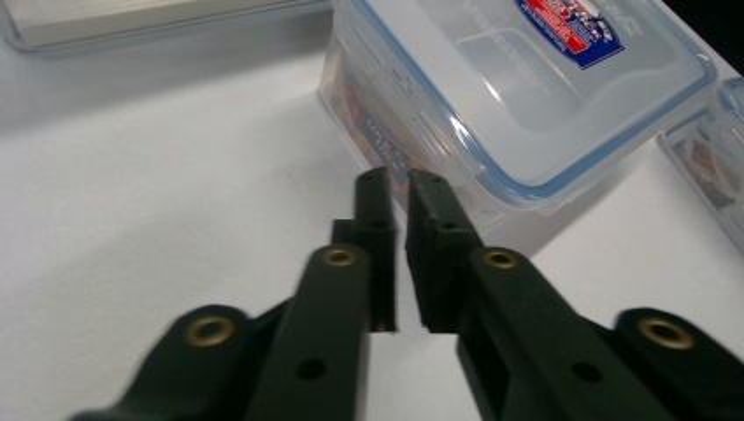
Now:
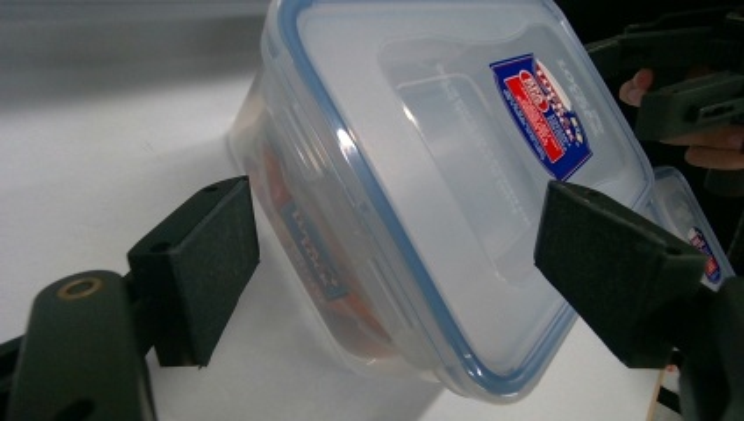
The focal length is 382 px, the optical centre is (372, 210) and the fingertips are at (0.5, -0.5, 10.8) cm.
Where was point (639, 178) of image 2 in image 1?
[695, 70]
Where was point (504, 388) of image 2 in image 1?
[533, 193]
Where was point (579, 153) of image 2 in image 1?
[608, 47]
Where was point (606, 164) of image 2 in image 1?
[644, 57]
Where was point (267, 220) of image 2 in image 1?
[351, 139]
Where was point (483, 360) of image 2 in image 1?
[513, 181]
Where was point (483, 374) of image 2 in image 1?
[511, 184]
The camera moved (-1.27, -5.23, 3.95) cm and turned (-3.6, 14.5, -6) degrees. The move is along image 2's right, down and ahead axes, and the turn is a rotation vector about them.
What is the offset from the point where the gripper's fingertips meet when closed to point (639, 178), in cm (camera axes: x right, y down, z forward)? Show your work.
Same point in image 1: (695, 70)
Lens distortion: small
Without the rotation = (695, 70) rotated by (3.6, -14.5, 6) degrees = (572, 92)
Disparity in y = 92 - 178 = -86 px
Pixels from centre = 92 - 210 = -118 px
Depth = (focal length × move down - pixels from centre × move ahead) / disparity = (382 × (-5.23) - (-118) × 3.95) / (-86) = (-1997.86 - (-466.1)) / (-86) = -1531.76 / (-86) = 17.8 cm
Right of the camera ≈ 12.6 cm
Down from the camera ≈ -1.5 cm
From the fingertips = (right, down, depth) - fingertips = (12.6, -1.5, 17.8) - (0.5, -0.5, 10.8) = (12.1, -1.0, 7.0) cm
Between the fingers? no
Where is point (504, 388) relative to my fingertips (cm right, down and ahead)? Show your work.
Same point in image 1: (533, 193)
Lens distortion: small
Without the rotation = (533, 193) rotated by (3.6, -14.5, 6) degrees = (431, 182)
Disparity in y = 182 - 388 = -206 px
Pixels from centre = 182 - 210 = -28 px
Depth = (focal length × move down - pixels from centre × move ahead) / disparity = (382 × (-5.23) - (-28) × 3.95) / (-206) = (-1997.86 - (-110.6)) / (-206) = -1887.26 / (-206) = 9.2 cm
Right of the camera = (x - centre x) × depth / focal length = (504 - 372) × 9.2 / 382 = 3.2 cm
Down from the camera = (y - centre y) × depth / focal length = (388 - 210) × 9.2 / 382 = 4.3 cm
From the fingertips = (right, down, depth) - fingertips = (3.2, 4.3, 9.2) - (0.5, -0.5, 10.8) = (2.7, 4.8, -1.6) cm
Between the fingers? no
